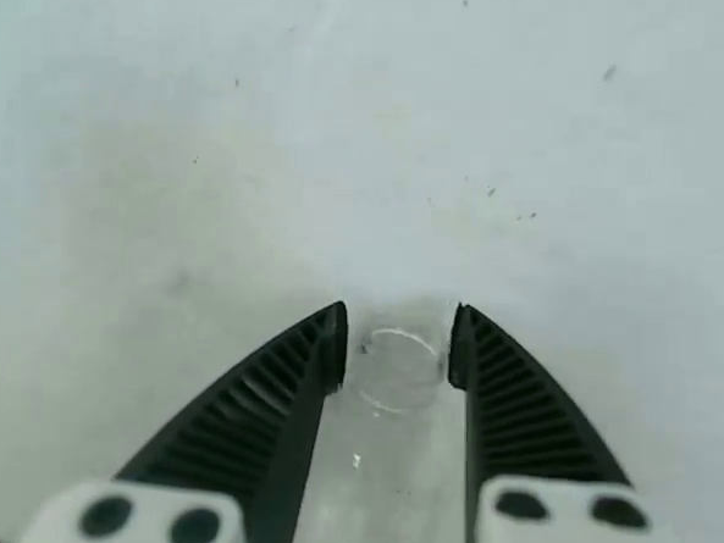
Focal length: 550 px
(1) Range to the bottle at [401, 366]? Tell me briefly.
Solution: Depth: 0.136 m.
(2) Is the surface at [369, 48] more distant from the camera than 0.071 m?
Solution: yep
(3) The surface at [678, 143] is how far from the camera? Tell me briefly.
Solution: Maybe 0.108 m.
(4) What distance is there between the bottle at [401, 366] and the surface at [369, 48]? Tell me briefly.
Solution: About 0.074 m.
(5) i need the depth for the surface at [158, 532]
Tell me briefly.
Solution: Roughly 0.071 m.
